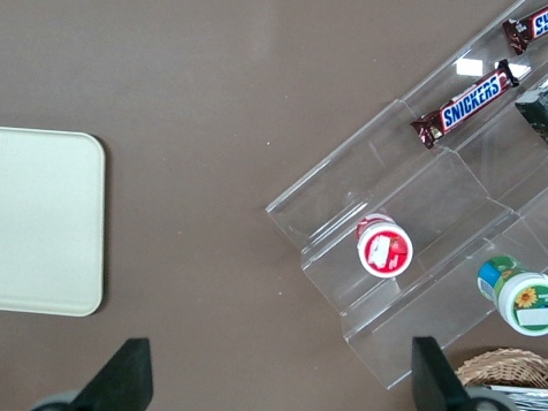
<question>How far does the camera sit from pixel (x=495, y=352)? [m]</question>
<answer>0.581 meters</answer>
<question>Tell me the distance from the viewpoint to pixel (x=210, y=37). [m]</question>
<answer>0.583 meters</answer>
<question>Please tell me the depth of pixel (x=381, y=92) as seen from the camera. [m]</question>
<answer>0.569 meters</answer>
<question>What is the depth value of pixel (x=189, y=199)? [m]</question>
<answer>0.620 meters</answer>
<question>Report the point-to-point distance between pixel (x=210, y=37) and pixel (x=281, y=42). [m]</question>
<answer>0.091 meters</answer>
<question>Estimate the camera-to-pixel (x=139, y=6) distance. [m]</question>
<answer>0.589 meters</answer>
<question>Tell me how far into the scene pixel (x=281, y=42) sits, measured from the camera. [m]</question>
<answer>0.572 meters</answer>
